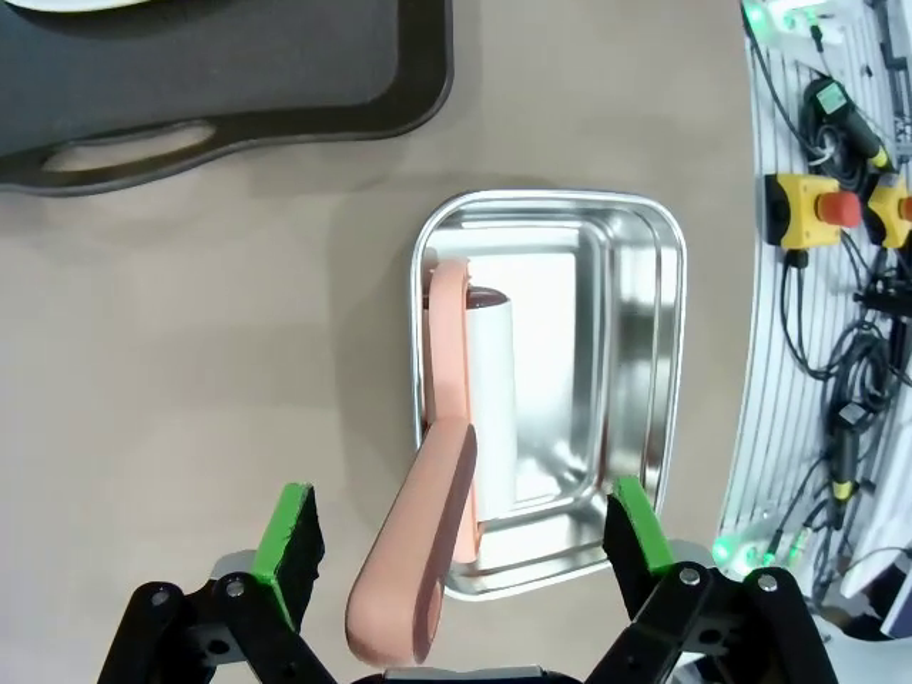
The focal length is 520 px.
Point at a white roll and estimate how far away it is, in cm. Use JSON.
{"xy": [489, 317], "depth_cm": 20.8}
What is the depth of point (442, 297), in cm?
19.2
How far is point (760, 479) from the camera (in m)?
0.573
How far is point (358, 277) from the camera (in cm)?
23.6
